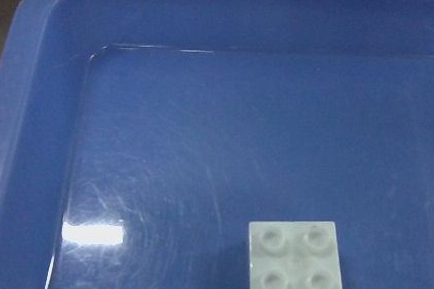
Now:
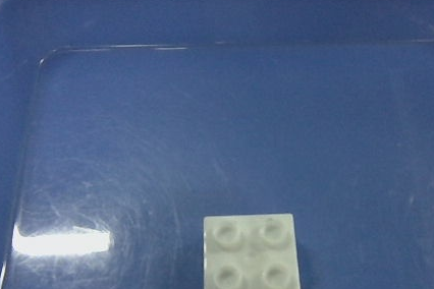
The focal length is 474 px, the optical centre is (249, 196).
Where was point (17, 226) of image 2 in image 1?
[66, 216]
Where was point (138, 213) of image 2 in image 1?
[181, 210]
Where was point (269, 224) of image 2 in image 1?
[313, 231]
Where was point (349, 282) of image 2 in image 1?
[384, 288]
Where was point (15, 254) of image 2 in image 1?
[64, 243]
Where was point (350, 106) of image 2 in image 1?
[389, 118]
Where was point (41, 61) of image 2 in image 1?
[91, 57]
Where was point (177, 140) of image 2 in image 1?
[221, 142]
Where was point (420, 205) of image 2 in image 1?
out of view
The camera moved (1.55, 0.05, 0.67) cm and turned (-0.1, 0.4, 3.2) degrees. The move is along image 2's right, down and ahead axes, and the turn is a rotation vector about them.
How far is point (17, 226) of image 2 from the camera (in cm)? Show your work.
In image 1: (66, 216)
Lens distortion: small
Without the rotation = (66, 216) rotated by (0.1, -0.4, -3.2) degrees = (64, 226)
Disparity in x = 64 - 17 = 47 px
Pixels from centre = 64 - 249 = -185 px
Depth = (focal length * move right - pixels from centre * move ahead) / disparity = (474 * 1.55 - (-185) * 0.67) / 47 = (734.7 - (-123.95)) / 47 = 858.65 / 47 = 18.3 cm
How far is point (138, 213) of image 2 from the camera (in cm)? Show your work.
In image 1: (181, 210)
Lens distortion: small
Without the rotation = (181, 210) rotated by (0.1, -0.4, -3.2) degrees = (178, 213)
Disparity in x = 178 - 138 = 40 px
Pixels from centre = 178 - 249 = -71 px
Depth = (focal length * move right - pixels from centre * move ahead) / disparity = (474 * 1.55 - (-71) * 0.67) / 40 = (734.7 - (-47.57)) / 40 = 782.27 / 40 = 19.6 cm
